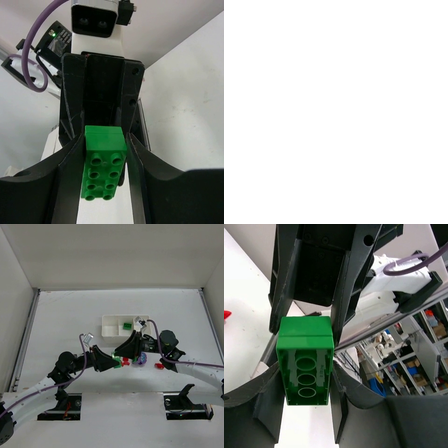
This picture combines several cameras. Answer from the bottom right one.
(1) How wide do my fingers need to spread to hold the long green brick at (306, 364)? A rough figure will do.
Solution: roughly 32 millimetres
